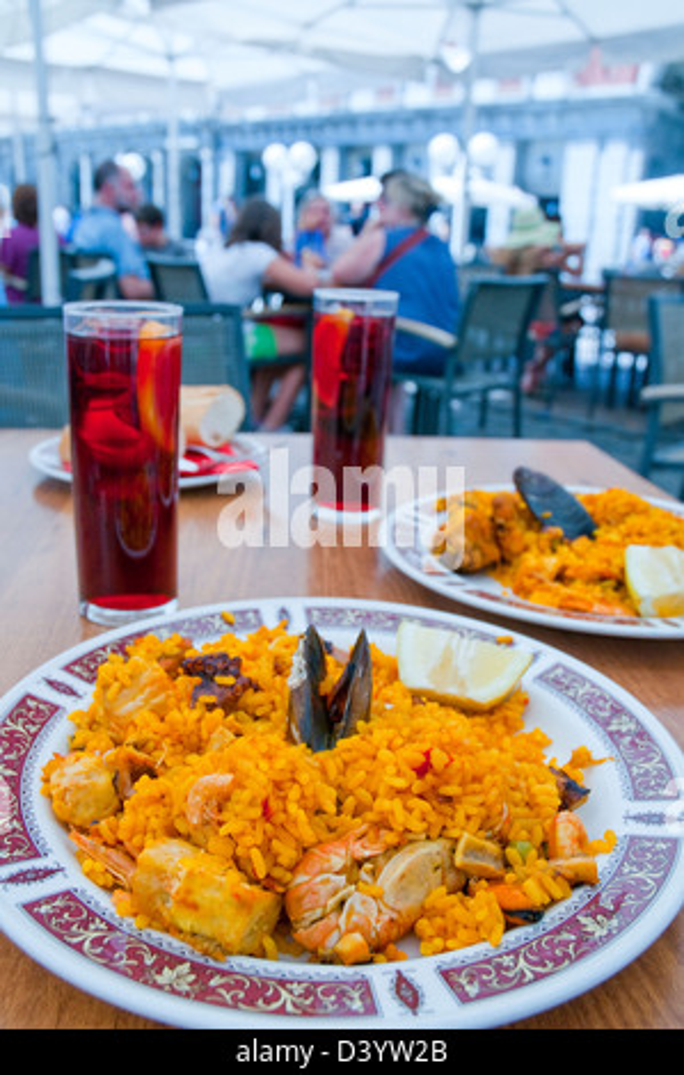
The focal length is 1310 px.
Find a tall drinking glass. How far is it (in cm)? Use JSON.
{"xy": [124, 456], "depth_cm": 66.5}
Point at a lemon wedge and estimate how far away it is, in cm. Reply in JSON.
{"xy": [456, 666], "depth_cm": 59.2}
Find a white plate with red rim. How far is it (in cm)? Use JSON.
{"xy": [188, 479], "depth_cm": 90.1}
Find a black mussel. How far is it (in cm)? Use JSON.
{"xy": [309, 694], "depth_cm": 54.0}
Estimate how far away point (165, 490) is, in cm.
68.3
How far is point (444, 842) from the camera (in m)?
0.488
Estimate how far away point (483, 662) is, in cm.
59.5
